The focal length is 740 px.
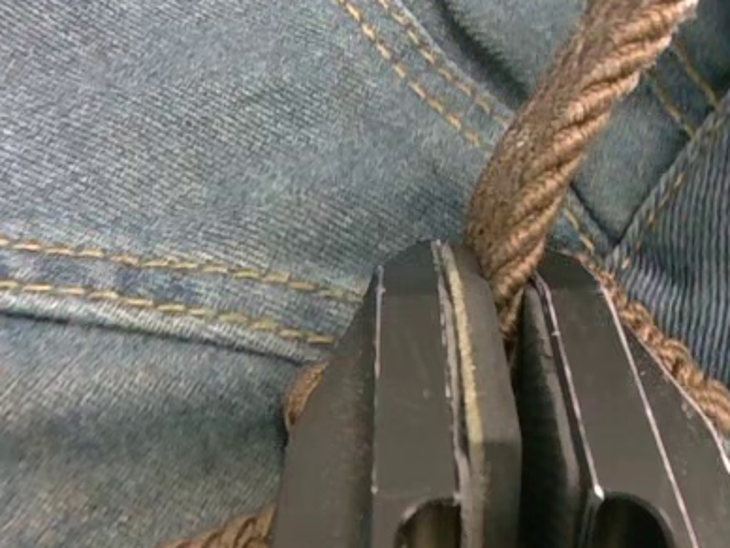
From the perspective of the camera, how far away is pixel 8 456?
8.6cm

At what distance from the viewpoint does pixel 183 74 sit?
0.103m

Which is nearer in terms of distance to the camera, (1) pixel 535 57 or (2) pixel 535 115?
(2) pixel 535 115

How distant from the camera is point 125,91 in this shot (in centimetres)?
10.1

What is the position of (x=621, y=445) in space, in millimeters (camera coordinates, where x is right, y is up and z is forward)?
(21, -14, 59)

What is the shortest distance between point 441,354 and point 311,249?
3.9 cm

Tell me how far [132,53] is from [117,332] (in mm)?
39

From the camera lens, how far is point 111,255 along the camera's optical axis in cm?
9.5

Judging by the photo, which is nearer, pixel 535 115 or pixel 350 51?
pixel 535 115

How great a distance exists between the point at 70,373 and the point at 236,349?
0.73 inches

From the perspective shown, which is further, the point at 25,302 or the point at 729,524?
the point at 25,302

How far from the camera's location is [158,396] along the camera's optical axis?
3.56 inches

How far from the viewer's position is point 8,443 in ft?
0.281

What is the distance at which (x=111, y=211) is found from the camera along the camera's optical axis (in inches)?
3.82

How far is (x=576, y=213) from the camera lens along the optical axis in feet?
0.348

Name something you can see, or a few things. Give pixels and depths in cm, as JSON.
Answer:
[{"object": "braided belt", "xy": [634, 8], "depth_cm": 6.4}]

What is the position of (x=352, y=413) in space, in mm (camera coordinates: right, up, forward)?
(-1, -12, 65)

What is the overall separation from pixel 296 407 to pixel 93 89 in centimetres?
5.0
